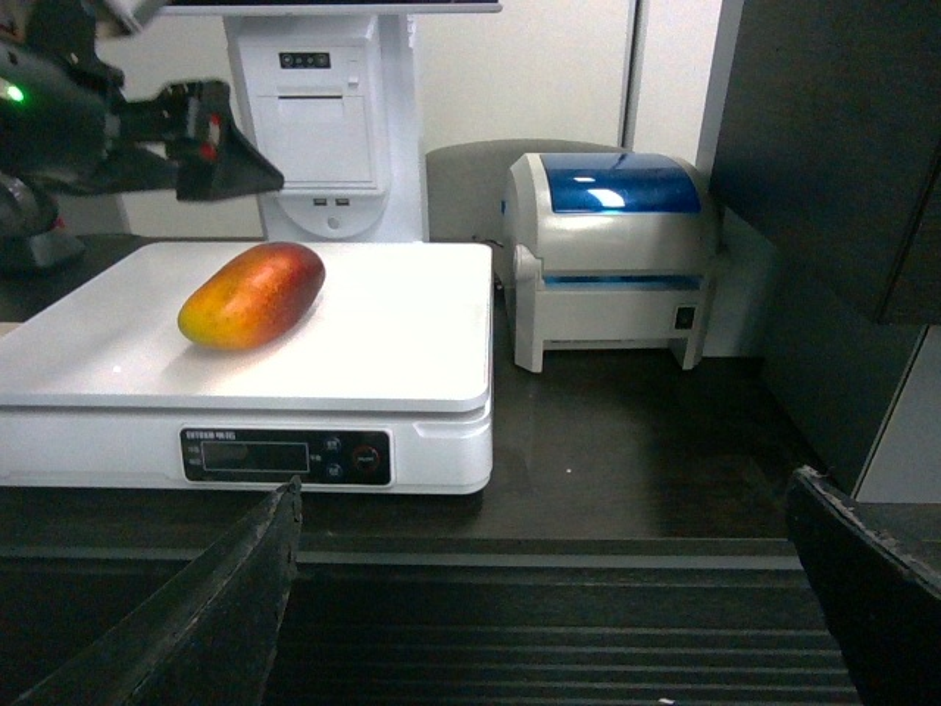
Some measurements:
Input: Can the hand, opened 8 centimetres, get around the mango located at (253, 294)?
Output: yep
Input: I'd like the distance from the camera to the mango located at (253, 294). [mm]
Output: Somewhere near 385 millimetres.
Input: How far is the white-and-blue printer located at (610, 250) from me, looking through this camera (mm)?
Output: Approximately 488 millimetres.
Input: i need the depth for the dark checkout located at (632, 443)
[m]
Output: Maybe 0.466 metres.
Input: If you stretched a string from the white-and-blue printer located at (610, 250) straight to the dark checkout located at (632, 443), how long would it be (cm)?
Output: About 15.8 centimetres.
